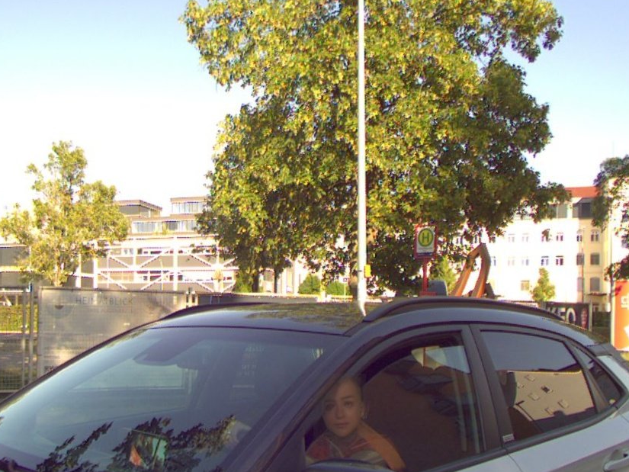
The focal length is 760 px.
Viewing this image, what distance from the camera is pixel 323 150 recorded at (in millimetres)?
17559

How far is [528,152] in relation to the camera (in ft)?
63.9

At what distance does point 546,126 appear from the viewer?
16.9m

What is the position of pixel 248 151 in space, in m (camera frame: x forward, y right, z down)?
(18.25, -1.63, -1.92)

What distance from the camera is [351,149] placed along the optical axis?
1802 centimetres

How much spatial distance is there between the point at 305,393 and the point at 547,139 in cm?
1402

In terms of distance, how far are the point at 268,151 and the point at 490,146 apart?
465 centimetres

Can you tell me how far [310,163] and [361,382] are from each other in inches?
623

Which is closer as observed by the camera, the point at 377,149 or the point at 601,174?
the point at 377,149

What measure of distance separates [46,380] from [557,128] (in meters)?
15.5

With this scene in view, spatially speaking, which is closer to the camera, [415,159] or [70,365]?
[70,365]

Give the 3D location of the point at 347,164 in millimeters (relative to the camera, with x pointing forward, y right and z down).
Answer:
(17442, 640, -1514)

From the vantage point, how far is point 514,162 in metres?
18.3

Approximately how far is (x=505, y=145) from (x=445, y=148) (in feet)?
5.44

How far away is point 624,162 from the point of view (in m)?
45.5

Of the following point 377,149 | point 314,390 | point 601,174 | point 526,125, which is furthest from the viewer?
point 601,174

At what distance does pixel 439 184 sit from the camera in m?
16.6

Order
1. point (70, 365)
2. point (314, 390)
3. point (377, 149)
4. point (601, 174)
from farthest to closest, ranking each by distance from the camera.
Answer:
point (601, 174) → point (377, 149) → point (314, 390) → point (70, 365)

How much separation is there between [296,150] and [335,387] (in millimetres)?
13157

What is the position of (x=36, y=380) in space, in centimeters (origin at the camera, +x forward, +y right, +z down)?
(275, -107, 53)

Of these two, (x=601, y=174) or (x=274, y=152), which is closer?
(x=274, y=152)

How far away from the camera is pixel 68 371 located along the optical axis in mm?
2645

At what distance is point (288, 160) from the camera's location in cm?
1886
